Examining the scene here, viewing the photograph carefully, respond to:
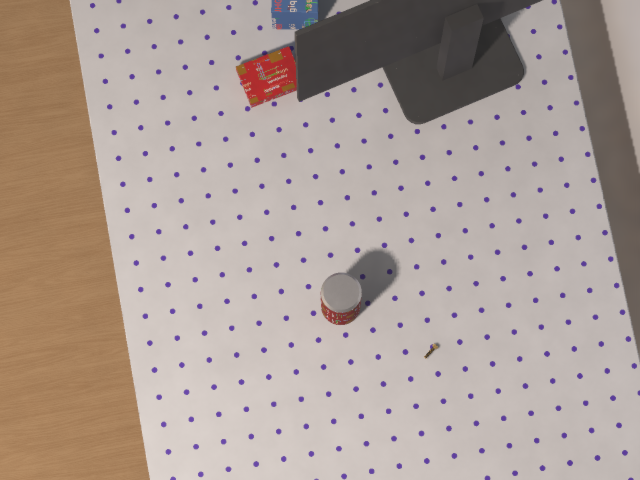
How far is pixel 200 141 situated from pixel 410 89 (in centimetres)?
36.7

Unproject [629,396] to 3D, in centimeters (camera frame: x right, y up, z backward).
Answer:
(51.0, -25.8, -347.4)

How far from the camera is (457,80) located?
358.2 centimetres

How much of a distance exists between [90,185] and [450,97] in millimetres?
920

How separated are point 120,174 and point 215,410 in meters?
0.433

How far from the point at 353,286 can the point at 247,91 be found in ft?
1.340

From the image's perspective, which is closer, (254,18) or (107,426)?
(254,18)

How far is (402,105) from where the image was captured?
3.572 m

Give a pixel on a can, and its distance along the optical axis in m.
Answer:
(341, 298), 3.386 m

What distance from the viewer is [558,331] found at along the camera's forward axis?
3.498m

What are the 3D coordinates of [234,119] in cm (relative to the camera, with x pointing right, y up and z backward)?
(-14.5, 20.4, -357.7)

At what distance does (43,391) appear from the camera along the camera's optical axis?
4.095m

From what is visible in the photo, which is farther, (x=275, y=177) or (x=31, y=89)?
(x=31, y=89)

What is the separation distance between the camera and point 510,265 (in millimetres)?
3522

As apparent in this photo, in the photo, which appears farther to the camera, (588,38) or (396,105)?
(588,38)

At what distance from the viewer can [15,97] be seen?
422.4cm

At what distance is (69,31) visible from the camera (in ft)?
13.955

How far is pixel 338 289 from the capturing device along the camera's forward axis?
11.119 ft
